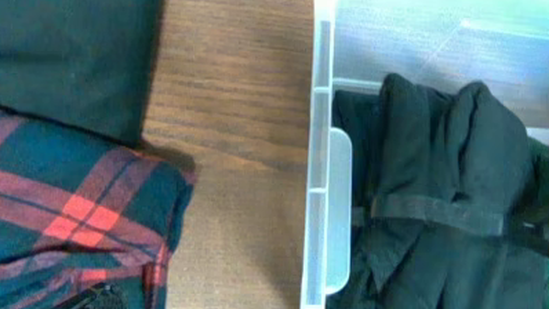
Input: Checking: how far is pixel (421, 229) from my camera right now? A rough figure will do.
Output: about 24 cm
Input: Distance of pixel (4, 282) from the lens? A rough figure will do.
Output: about 26 cm
Input: Let me know the depth of pixel (33, 36). A rough figure will do.
Output: about 30 cm
Input: pixel (181, 48) further from lens than pixel (82, 57)
Yes or no?
Output: yes
Input: Find the depth of pixel (291, 243). A rough figure will do.
Output: about 33 cm
Input: What's the camera's distance to pixel (106, 31)? A rough figure will do.
Output: about 32 cm
Input: Give the 3D distance separating pixel (181, 48) and pixel (4, 282). A rough figure will do.
Output: about 20 cm
